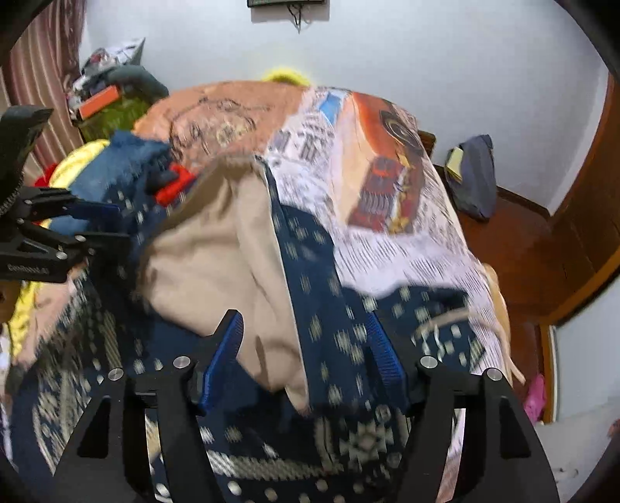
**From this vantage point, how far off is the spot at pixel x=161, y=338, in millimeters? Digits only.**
183

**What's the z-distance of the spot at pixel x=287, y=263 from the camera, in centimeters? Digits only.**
15.0

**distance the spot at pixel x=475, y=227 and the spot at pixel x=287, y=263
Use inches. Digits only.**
50.6

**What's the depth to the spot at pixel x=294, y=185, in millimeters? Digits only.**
319

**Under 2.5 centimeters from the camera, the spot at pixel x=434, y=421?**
no

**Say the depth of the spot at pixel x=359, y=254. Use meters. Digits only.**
0.256

